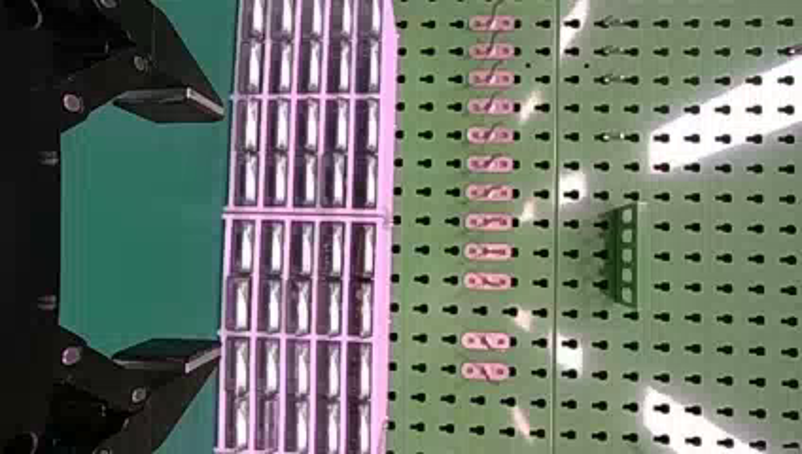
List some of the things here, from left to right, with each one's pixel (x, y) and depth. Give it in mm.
green pegboard: [142, 203], 403 mm
pink storage rack: [305, 328], 548 mm
pink pegboard hook: [471, 371], 675 mm
pink pegboard hook: [471, 341], 677 mm
pink pegboard hook: [473, 280], 684 mm
pink pegboard hook: [475, 252], 686 mm
pink pegboard hook: [475, 192], 691 mm
pink pegboard hook: [475, 222], 688 mm
pink pegboard hook: [477, 163], 692 mm
pink pegboard hook: [477, 135], 695 mm
pink pegboard hook: [479, 52], 703 mm
pink pegboard hook: [479, 23], 705 mm
pink pegboard hook: [488, 106], 696 mm
pink pegboard hook: [494, 78], 698 mm
green pegboard: [606, 263], 669 mm

